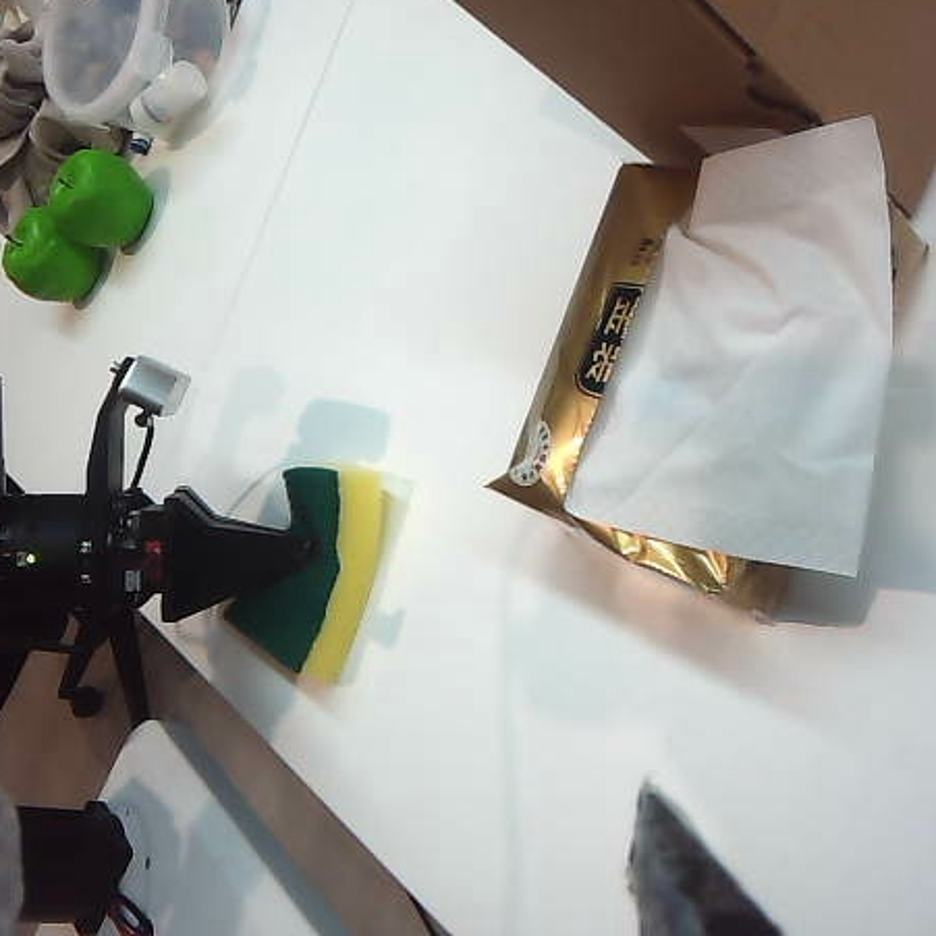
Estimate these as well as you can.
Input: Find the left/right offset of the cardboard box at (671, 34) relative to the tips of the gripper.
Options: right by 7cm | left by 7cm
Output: right by 7cm
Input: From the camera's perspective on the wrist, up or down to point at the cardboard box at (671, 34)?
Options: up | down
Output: up
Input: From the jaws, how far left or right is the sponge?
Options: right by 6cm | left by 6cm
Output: left by 6cm
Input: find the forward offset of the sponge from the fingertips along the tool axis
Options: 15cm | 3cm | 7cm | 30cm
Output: 30cm
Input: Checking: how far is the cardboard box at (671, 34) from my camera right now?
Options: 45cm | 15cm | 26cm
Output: 26cm
